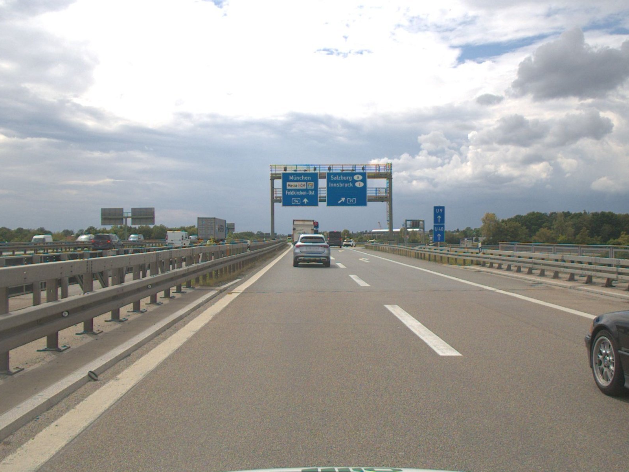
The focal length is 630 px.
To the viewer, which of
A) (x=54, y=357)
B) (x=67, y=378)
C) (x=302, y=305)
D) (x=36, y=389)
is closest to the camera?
(x=36, y=389)

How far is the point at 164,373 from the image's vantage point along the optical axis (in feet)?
23.0

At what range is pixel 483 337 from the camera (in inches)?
381

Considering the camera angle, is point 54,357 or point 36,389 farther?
point 54,357

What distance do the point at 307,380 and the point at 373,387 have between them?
767mm

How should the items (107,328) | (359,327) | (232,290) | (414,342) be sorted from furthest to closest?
(232,290)
(359,327)
(107,328)
(414,342)

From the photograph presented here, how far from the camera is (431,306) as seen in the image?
13814 millimetres

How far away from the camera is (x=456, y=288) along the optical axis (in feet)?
61.4

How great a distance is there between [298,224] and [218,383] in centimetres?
5825

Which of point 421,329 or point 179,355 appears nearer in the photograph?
point 179,355

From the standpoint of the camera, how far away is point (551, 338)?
9580 millimetres

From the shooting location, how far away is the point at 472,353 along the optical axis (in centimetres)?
835

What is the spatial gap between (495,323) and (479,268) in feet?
64.1

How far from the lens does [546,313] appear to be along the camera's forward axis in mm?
12733

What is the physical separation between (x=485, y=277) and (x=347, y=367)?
59.3ft

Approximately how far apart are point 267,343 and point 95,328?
260 centimetres

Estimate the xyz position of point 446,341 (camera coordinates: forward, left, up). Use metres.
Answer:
(9.23, -1.91, -1.47)

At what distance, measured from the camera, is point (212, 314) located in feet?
40.2

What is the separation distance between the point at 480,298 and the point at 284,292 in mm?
5067

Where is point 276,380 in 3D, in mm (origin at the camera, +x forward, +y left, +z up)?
(6713, 398, -1457)

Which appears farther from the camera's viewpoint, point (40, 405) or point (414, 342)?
point (414, 342)

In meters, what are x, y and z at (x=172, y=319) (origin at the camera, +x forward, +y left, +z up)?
(11.06, 2.47, -1.38)

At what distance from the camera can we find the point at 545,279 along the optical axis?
22.0 metres
